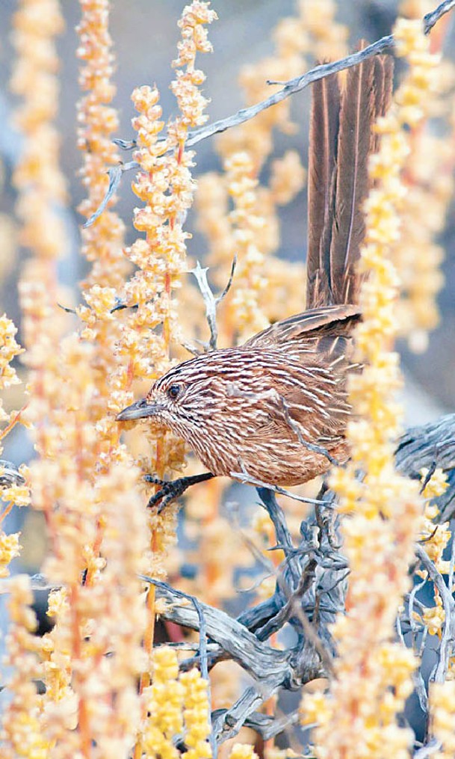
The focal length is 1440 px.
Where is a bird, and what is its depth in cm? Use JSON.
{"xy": [296, 353], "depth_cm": 57.5}
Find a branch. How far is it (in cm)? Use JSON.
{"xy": [226, 636], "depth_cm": 45.8}
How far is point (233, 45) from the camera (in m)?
0.73
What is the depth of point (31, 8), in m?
0.29
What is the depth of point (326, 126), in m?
0.57
